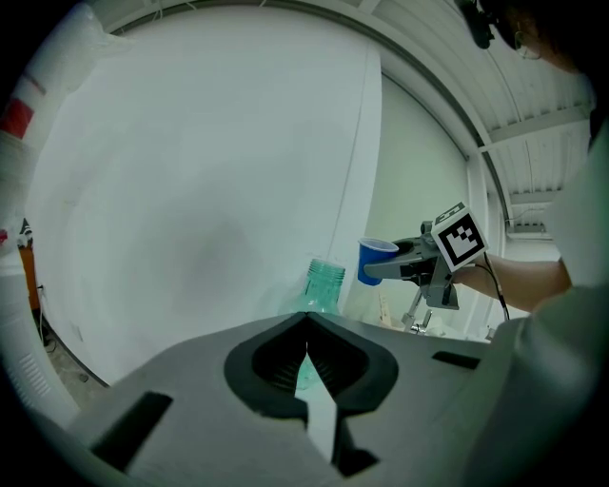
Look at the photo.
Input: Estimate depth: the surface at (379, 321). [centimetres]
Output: 36
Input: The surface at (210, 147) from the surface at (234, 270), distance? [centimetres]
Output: 31
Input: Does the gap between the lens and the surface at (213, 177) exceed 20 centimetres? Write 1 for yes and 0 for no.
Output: 1
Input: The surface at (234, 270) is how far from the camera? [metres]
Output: 0.31
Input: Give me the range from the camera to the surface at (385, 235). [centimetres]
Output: 60
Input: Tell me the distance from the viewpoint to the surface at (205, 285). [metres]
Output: 0.30
